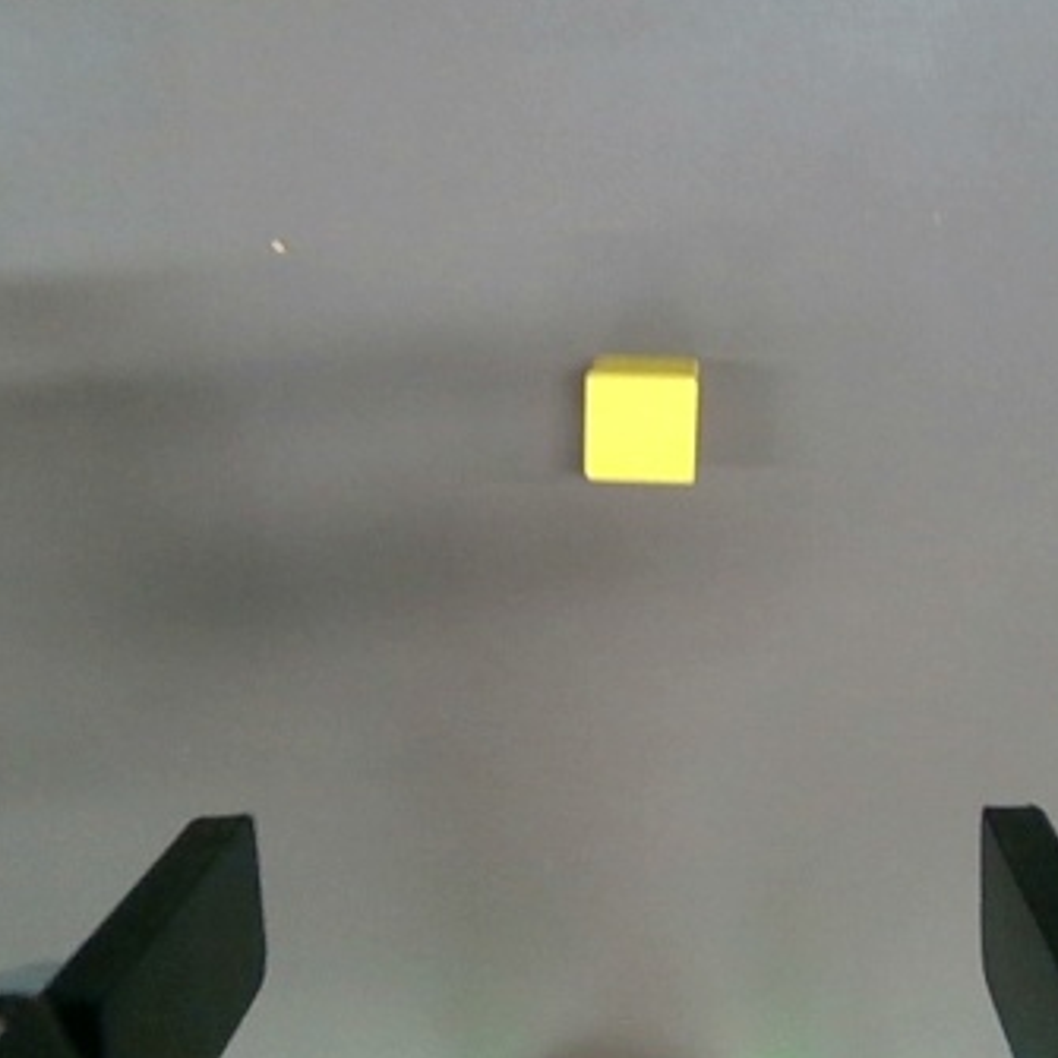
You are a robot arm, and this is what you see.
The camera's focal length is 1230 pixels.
A grasp on the yellow block requires a jaw opening of about 4.9 centimeters.
The distance from the camera to the yellow block is 53.9 centimeters.
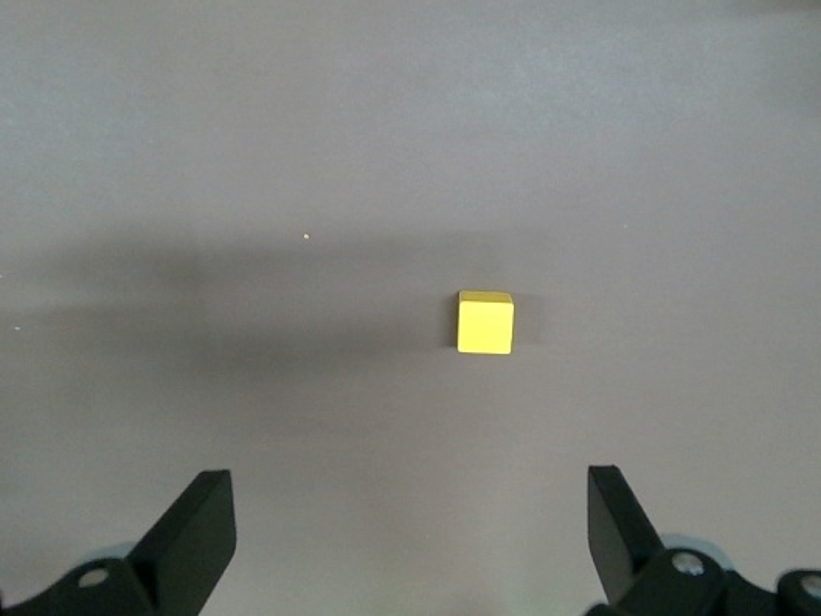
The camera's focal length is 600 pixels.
The distance from the camera to the yellow block is 54.7 centimeters.
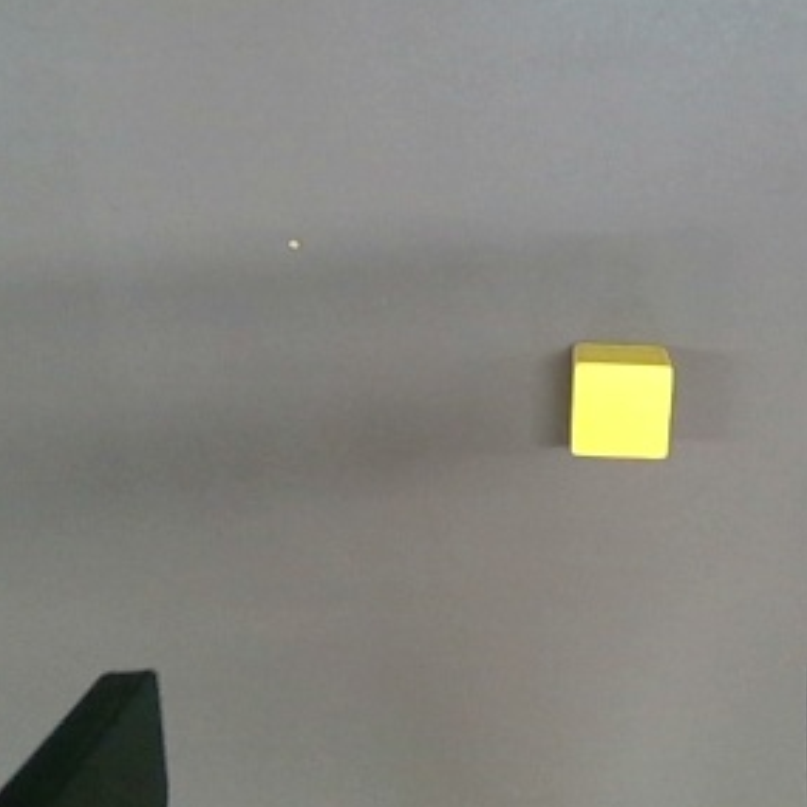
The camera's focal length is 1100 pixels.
The distance from the camera to the yellow block is 54.7 centimeters.
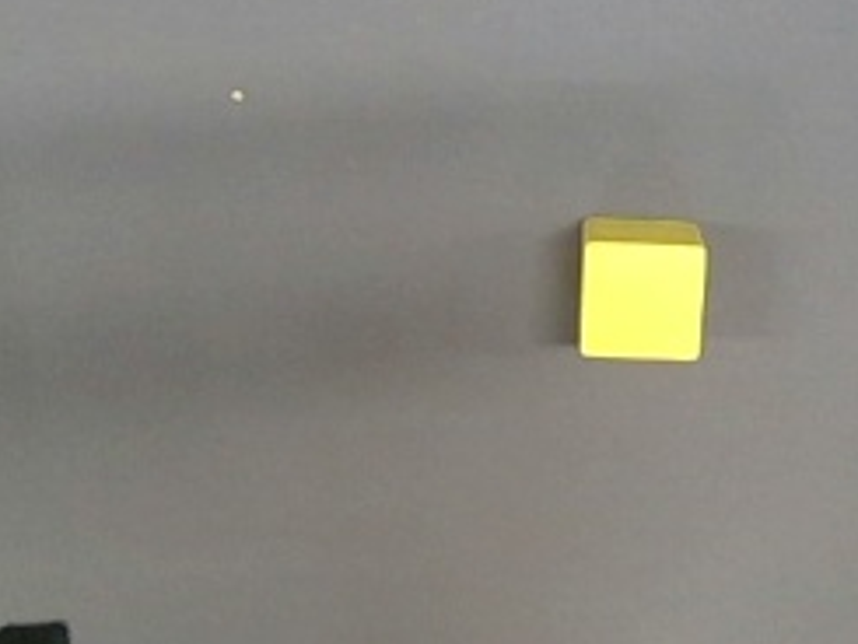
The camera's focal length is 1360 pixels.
The distance from the camera to the yellow block is 54.7 centimeters.
